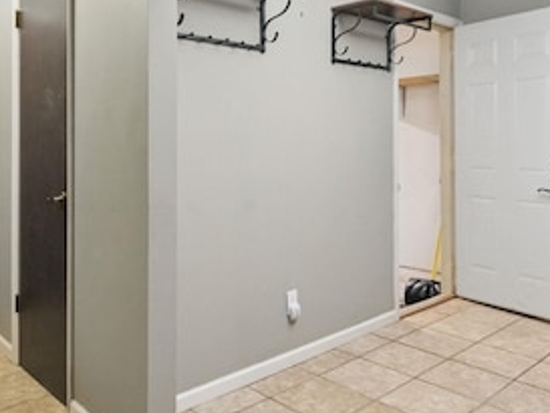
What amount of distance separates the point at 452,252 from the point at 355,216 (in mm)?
1289

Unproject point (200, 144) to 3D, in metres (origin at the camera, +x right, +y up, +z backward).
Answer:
(-0.36, 0.30, -2.45)

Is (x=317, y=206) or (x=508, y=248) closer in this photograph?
(x=317, y=206)

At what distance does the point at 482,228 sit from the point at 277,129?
2.02 metres

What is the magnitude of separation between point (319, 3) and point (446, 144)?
5.85ft

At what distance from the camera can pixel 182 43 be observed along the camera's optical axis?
2.34 metres

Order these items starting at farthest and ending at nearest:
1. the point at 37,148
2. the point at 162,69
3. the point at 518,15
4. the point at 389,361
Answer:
the point at 518,15 > the point at 389,361 > the point at 37,148 > the point at 162,69

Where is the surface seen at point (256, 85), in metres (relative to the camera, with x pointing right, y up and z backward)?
(-0.10, 0.63, -2.68)

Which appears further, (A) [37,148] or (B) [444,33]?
(B) [444,33]

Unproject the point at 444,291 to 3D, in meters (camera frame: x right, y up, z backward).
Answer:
(1.27, -0.62, -4.31)

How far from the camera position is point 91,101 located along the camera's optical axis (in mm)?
2142

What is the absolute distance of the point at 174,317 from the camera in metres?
2.01

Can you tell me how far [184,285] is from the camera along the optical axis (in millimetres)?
2463

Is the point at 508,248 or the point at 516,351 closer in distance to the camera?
the point at 516,351

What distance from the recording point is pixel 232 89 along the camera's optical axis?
256cm

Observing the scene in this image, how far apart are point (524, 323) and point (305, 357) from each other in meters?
1.64

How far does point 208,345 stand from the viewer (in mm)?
2597

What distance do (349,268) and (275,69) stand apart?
1.30 meters

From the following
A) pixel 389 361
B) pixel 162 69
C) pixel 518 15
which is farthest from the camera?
pixel 518 15

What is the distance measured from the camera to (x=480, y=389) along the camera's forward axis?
280 cm

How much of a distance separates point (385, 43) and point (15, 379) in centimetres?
293

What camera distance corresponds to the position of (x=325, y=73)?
3.06 meters

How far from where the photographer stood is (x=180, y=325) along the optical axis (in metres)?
2.48
